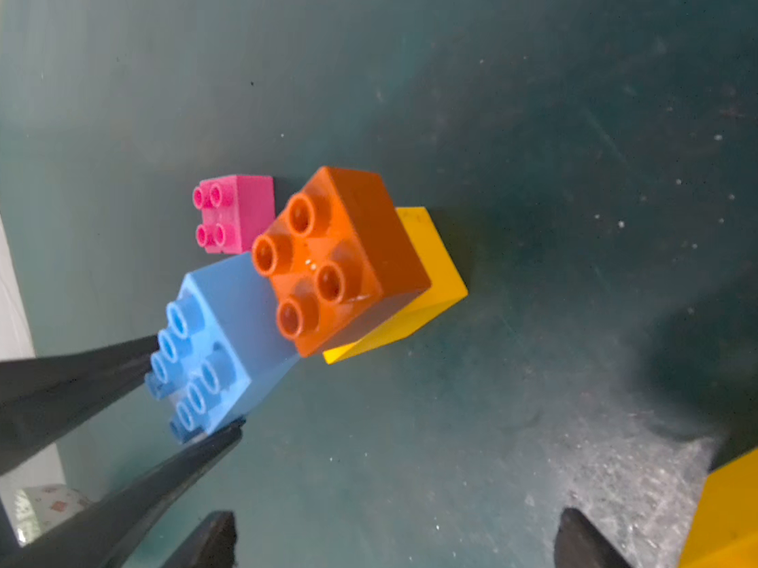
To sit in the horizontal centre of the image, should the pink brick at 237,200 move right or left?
right
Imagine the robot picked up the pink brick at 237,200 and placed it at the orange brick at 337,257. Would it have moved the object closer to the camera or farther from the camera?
closer
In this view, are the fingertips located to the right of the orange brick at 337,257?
yes
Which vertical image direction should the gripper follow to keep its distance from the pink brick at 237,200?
down
